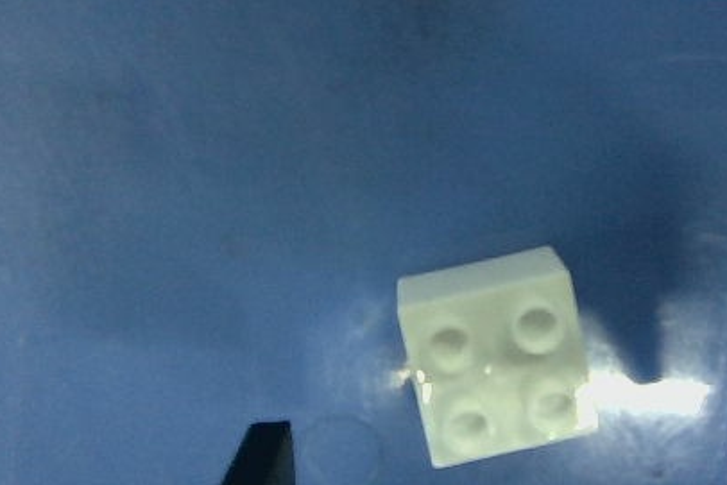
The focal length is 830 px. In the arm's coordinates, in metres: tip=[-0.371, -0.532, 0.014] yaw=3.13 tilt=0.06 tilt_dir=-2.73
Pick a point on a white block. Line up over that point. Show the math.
White block: at (500, 357)
Where the gripper would land: (518, 442)
Error right in the image ≈ -0.003 m
Error up in the image ≈ 0.018 m
Image right, in the arm's axes = (cos(yaw), sin(yaw)) = (cos(3.13), sin(3.13)) = (-1.000, 0.012)
Image up, in the arm's axes = (-sin(yaw), cos(yaw)) = (-0.012, -1.000)
Move = error right * image right + error up * image up = -0.003 * (-1.000, 0.012) + 0.018 * (-0.012, -1.000) = (0.003, -0.018) m
Target = tip + move = (-0.371, -0.532) + (0.003, -0.018) = (-0.368, -0.550) m
Distance to move = sqrt(0.003^2 + (-0.018)^2) = 0.018 m
Lined up before moving (within 0.02 m)? 0.018 < 0.02, so yes
